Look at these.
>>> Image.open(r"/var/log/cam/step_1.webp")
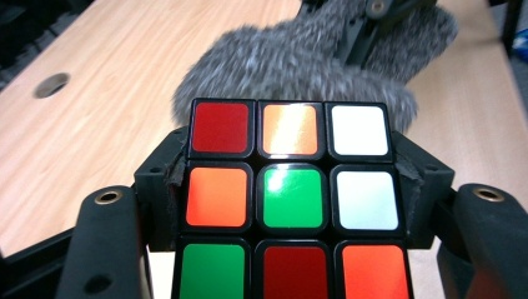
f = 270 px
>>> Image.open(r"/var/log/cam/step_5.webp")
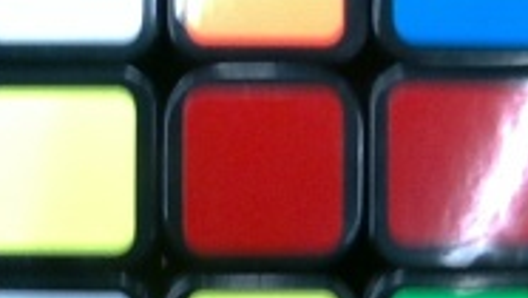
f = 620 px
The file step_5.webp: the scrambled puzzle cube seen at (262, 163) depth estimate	6.6 centimeters
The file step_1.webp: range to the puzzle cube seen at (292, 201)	7.2 centimeters
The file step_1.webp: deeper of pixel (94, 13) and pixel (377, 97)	pixel (94, 13)
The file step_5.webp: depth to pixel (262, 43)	6.5 centimeters
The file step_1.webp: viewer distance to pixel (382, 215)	7.0 centimeters
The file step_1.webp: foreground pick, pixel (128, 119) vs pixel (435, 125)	pixel (435, 125)
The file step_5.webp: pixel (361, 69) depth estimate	6.8 centimeters
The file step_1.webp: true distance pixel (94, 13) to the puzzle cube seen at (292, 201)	57.7 centimeters
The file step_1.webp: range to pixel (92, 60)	38.1 centimeters
